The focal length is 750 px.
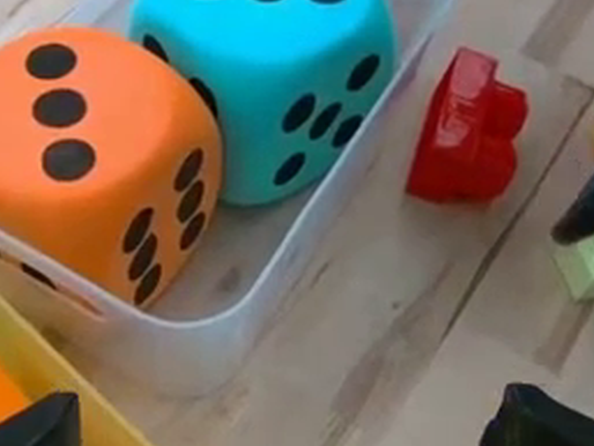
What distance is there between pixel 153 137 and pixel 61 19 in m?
0.181

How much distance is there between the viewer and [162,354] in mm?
238

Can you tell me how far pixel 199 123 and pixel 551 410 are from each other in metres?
0.179

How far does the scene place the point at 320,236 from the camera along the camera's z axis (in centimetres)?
32.5

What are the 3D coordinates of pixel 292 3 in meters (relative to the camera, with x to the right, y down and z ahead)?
(-0.003, -0.078, 0.279)

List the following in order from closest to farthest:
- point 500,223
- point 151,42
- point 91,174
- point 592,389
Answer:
point 91,174
point 151,42
point 592,389
point 500,223

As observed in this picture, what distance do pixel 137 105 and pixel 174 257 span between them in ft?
0.216

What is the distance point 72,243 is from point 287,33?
0.107m

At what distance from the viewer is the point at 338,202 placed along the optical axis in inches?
13.17

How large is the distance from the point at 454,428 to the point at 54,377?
5.85 inches

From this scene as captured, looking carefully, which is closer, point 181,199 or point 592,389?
point 181,199

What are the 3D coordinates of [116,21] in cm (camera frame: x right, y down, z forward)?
(-9.2, -10.2, 38.2)

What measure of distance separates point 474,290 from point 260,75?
130 millimetres

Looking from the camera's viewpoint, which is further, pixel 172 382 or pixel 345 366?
pixel 345 366

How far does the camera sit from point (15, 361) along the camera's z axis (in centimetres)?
26.4

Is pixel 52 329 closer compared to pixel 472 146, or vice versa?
pixel 52 329

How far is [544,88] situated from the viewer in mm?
389

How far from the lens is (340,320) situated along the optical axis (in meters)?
0.304

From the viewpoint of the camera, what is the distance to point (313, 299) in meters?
0.309

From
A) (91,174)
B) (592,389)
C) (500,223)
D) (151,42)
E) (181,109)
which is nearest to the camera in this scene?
(91,174)

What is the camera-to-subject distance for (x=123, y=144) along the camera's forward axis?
0.773 feet

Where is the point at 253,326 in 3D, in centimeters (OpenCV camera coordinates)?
(-1.8, 4.0, 28.6)

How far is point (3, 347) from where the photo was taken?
272 mm
